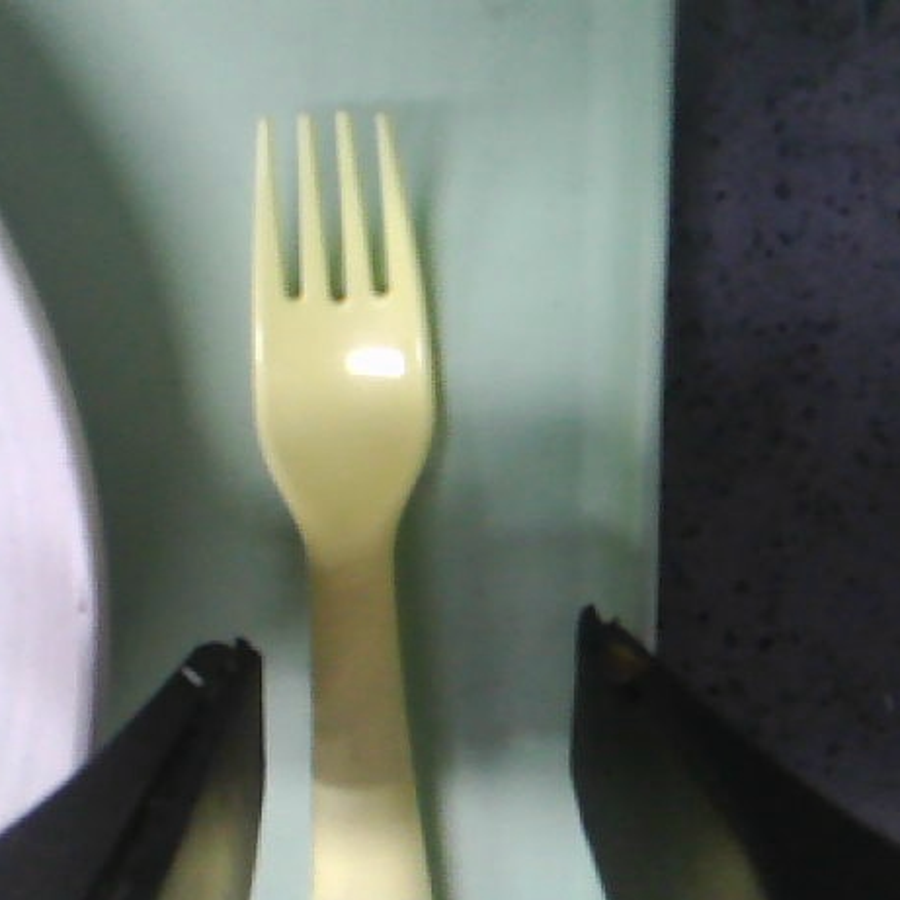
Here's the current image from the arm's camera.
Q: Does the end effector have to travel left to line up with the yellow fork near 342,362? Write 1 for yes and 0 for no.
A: 1
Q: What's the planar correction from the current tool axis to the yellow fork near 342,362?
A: Move 0.4 in to the left and 1.4 in up.
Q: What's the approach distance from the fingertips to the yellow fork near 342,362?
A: The yellow fork near 342,362 is 1.3 in ahead.
